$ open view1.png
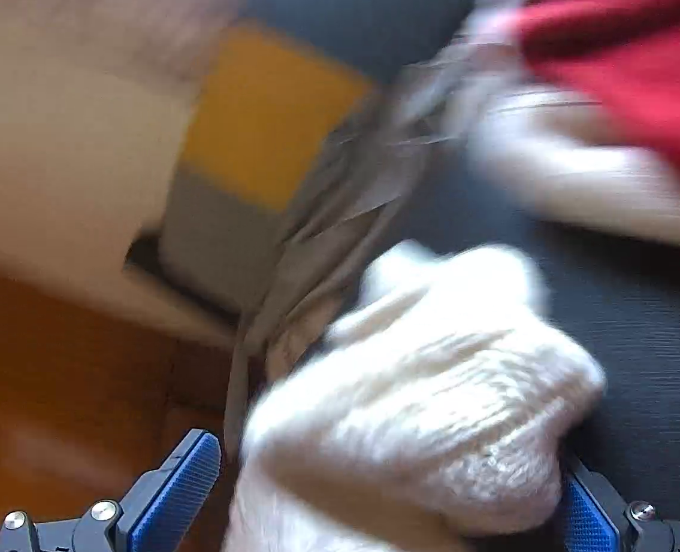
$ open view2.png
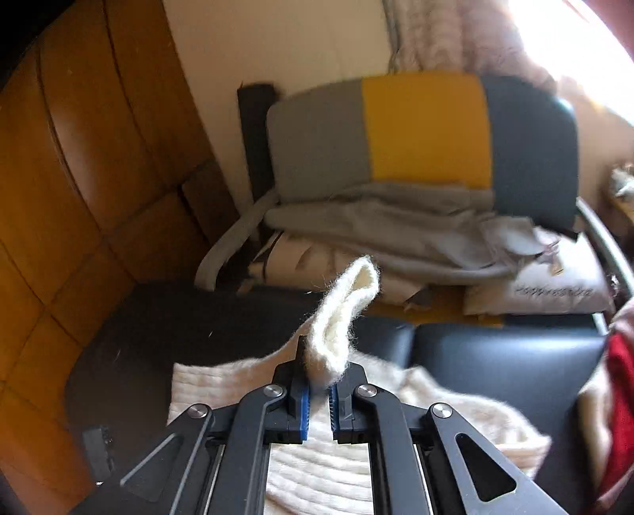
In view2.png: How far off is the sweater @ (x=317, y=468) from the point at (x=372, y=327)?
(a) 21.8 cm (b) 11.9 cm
a
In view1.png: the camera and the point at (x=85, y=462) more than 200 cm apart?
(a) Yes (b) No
b
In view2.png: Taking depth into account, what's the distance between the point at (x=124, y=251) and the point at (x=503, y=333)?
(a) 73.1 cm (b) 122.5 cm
b
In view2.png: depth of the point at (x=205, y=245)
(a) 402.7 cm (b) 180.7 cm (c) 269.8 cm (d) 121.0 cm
d
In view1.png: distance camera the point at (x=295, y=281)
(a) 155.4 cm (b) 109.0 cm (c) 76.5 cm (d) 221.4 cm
c
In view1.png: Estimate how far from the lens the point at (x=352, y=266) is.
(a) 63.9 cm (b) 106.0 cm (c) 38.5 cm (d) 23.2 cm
a
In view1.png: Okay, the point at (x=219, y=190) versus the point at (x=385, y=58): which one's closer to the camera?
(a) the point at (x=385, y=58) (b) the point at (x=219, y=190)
a
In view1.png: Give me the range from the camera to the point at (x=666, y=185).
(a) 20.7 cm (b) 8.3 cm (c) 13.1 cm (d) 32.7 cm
b
